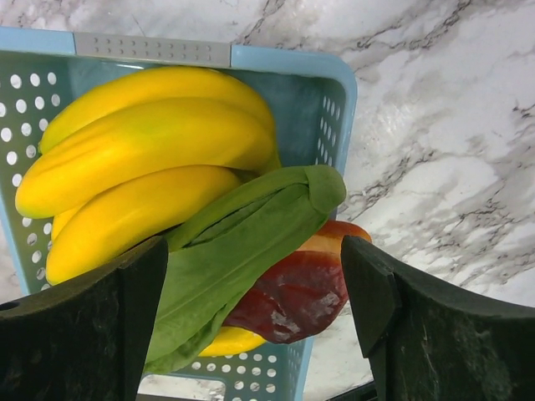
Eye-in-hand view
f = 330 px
Straight-line distance, gripper fingertips to the basket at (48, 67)?
Answer: 7.8 in.
Relative to the hand, does the yellow banana at (159, 200) fall on the left or right?
Answer: Left.
Tool tip moves 0.7 in along its heading. Still short of the yellow banana at (159, 200) afterwards?
Answer: Yes.
